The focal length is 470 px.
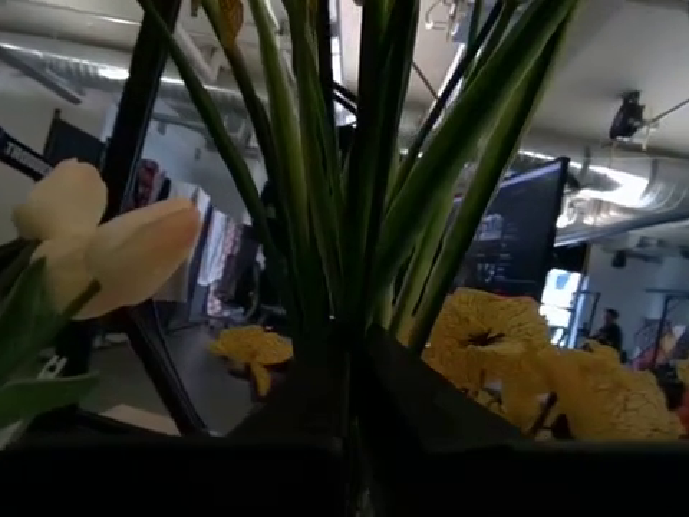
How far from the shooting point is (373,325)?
102 millimetres

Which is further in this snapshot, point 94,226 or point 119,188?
point 119,188

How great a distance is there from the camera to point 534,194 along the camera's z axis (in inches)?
41.59

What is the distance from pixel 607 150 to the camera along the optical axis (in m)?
4.218

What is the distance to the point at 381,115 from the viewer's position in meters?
0.103

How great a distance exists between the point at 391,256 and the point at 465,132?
3.1 cm

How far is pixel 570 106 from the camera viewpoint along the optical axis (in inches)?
153.10

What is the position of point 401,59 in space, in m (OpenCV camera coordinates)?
(0.012, -0.044, 0.103)

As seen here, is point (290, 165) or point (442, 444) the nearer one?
point (442, 444)

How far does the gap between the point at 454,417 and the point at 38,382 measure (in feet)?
0.476

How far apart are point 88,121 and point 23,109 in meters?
0.574

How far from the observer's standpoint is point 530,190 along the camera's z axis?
1078mm

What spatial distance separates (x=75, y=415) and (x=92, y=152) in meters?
3.005

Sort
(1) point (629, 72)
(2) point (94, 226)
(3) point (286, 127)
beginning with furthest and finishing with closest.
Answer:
1. (1) point (629, 72)
2. (2) point (94, 226)
3. (3) point (286, 127)

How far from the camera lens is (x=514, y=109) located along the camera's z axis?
112 mm

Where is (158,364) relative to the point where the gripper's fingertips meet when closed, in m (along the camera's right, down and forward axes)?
(-0.242, 0.118, 0.470)

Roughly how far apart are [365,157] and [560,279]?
531.3 cm

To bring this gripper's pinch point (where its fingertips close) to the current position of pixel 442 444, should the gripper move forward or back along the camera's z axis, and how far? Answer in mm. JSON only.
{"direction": "back", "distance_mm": 53}

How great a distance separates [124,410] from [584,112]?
4203 mm

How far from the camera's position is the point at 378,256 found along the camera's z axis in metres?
0.106

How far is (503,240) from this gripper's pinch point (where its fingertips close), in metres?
1.102

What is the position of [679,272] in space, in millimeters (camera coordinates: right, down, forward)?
(3301, 135, 4803)

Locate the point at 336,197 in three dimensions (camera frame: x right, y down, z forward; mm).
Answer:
(-2, -14, 108)

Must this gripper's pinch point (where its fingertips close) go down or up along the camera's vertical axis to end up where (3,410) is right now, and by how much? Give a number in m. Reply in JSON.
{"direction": "down", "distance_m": 0.032}

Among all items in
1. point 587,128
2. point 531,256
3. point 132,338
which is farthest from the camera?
point 587,128

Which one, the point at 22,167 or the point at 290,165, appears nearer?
the point at 290,165

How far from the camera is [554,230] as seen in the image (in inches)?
39.01
